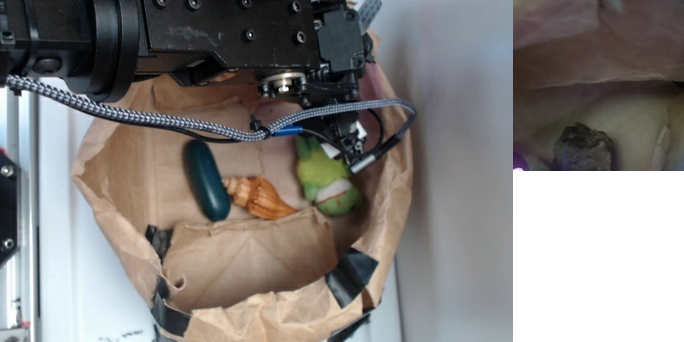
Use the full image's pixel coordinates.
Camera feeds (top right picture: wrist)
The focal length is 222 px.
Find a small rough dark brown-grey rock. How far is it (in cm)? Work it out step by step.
Location: (585, 151)
Edge pixels: (553, 147), (611, 156)
Apparent size = √((611 − 553)² + (156 − 147)²) = 59 px
True size ≈ 2.7 cm
Depth = focal length × true size ÷ apparent size = 222 × 2.7 ÷ 59 = 10.2 cm
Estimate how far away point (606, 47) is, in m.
0.077
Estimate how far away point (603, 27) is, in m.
0.066
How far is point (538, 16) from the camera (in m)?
0.053
